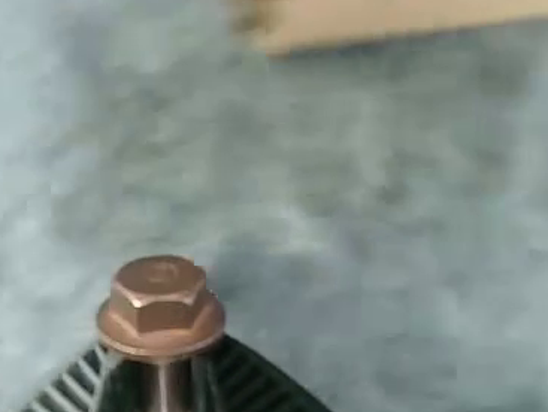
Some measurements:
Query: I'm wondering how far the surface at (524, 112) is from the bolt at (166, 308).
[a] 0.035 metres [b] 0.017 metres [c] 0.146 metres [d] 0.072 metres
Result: [d]
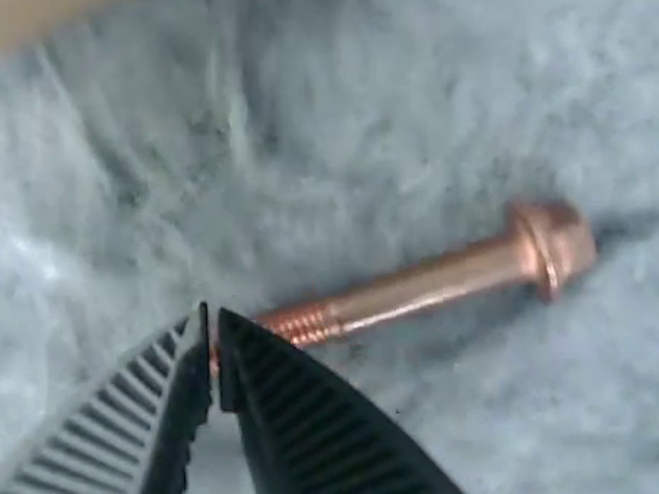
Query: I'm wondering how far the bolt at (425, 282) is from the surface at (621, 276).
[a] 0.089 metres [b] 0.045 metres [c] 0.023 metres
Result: [b]
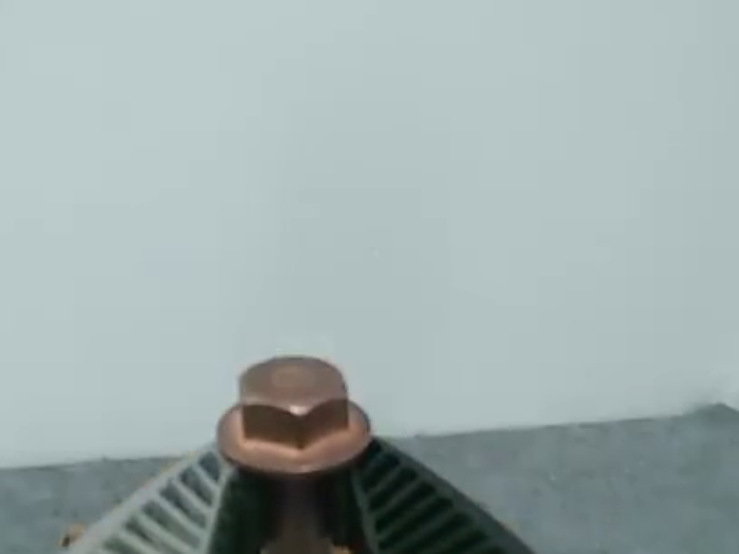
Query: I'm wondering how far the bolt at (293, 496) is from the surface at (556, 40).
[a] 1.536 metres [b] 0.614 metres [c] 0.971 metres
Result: [b]
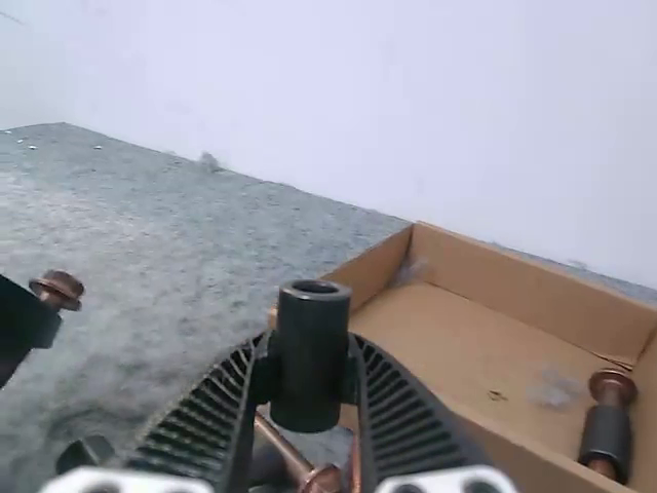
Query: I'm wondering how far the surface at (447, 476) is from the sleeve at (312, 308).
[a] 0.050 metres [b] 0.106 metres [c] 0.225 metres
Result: [a]
